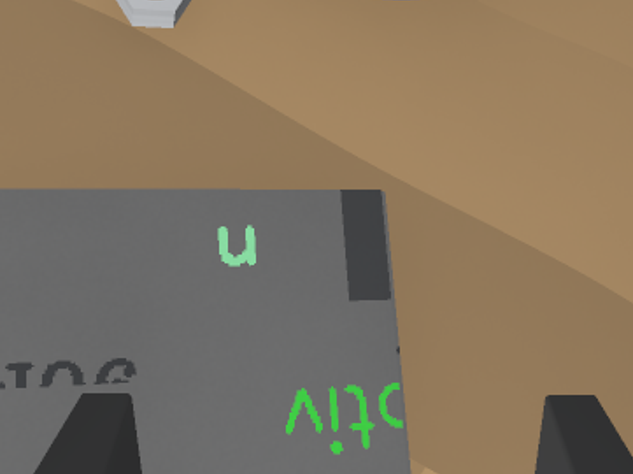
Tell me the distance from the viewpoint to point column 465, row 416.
around 154 mm
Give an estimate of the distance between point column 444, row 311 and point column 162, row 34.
around 73 mm
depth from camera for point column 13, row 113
around 150 mm
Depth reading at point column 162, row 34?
around 160 mm
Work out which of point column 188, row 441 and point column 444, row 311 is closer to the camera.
point column 188, row 441
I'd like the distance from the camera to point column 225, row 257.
around 141 mm
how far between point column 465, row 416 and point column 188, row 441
around 51 mm
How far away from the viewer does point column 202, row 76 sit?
around 160 mm
